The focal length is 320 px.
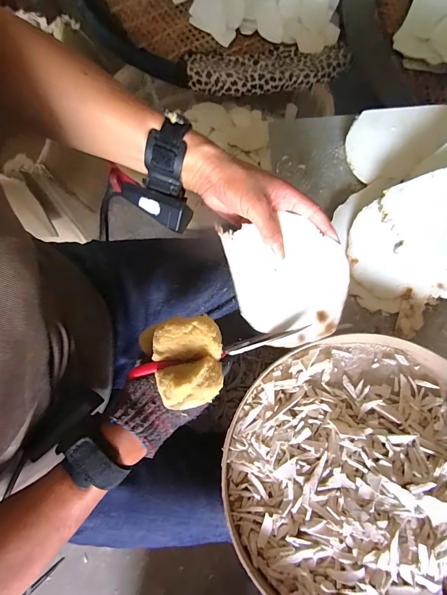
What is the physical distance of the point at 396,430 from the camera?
0.33m

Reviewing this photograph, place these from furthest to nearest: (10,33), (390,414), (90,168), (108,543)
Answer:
(90,168)
(108,543)
(390,414)
(10,33)

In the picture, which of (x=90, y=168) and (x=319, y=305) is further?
(x=90, y=168)

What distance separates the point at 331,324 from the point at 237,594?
2.534ft

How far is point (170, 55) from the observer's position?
946 mm

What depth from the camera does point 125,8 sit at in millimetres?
1045

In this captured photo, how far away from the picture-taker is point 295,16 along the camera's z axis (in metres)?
0.94

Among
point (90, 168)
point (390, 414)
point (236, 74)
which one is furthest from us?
point (236, 74)

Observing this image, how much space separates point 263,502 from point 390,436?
0.16 m

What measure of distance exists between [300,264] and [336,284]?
0.04 metres

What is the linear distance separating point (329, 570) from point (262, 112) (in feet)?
3.29

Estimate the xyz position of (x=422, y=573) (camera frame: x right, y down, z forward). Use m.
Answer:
(0.194, 0.270, 0.270)

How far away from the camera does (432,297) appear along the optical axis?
0.39 m

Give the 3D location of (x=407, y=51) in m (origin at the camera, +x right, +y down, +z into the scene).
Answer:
(0.471, -0.613, 0.859)

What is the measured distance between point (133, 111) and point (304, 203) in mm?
181

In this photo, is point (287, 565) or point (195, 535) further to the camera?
point (195, 535)

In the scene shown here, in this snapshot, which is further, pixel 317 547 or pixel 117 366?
pixel 117 366

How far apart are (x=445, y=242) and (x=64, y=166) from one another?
73.4 centimetres

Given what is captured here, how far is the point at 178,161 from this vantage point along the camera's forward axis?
1.073 ft

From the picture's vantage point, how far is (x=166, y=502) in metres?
0.38

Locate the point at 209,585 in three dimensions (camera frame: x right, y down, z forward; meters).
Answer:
(-0.033, 0.704, 0.715)

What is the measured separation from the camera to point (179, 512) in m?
0.38

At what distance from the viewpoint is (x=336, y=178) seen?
474 mm
